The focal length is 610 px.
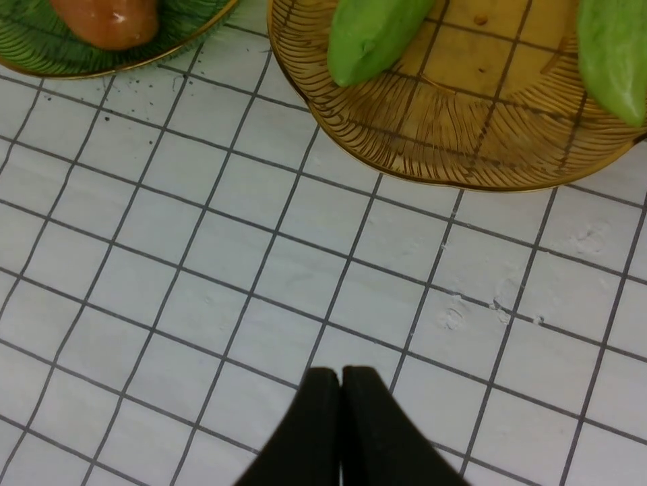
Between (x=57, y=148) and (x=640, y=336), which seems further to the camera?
(x=57, y=148)

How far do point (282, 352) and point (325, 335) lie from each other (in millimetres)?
27

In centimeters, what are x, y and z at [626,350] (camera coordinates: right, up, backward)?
(16.2, -5.8, -33.0)

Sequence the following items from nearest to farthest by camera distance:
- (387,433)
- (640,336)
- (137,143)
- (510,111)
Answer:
(387,433) → (640,336) → (510,111) → (137,143)

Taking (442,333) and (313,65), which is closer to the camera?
(442,333)

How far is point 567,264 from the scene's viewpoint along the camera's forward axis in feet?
1.133

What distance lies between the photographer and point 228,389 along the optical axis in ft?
1.160

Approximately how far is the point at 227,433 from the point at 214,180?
15.5 centimetres

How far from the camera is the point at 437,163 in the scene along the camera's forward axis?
0.363 metres

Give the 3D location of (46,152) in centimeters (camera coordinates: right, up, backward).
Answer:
(-18.6, 6.1, -41.1)

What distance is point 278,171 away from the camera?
0.385 meters

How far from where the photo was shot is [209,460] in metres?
0.344

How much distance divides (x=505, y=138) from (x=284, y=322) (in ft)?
0.562

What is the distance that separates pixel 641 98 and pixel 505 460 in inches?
8.06

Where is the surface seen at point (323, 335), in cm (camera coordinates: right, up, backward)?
(0.0, -5.4, -35.4)

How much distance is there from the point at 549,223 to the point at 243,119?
19.9cm

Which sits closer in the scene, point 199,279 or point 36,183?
point 199,279

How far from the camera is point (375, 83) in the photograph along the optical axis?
38.9 cm

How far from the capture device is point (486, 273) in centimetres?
35.0

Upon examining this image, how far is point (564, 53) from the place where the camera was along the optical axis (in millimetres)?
377

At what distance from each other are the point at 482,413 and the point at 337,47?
0.220m

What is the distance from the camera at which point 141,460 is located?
34.9 centimetres

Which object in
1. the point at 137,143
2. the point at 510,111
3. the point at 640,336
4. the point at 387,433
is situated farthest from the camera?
the point at 137,143
